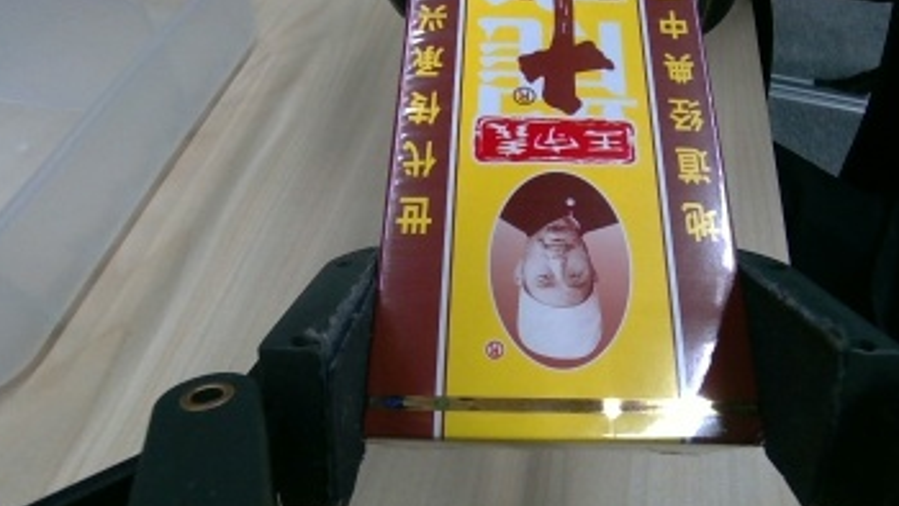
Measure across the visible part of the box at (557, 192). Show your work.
True size ≈ 5.3 cm
Opposite edges: (391, 192), (725, 192)
Apparent size = 725 - 391 = 334 px
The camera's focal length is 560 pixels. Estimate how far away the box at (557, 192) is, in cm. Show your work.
Distance = focal length × true size / apparent size = 560 × 5.3 / 334 = 8.9 cm
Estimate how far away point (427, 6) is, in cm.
9.9
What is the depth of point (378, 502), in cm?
16.4
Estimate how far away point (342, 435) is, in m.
0.071
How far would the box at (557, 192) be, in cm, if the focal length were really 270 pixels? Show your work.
Distance = focal length × true size / apparent size = 270 × 5.3 / 334 = 4.3 cm
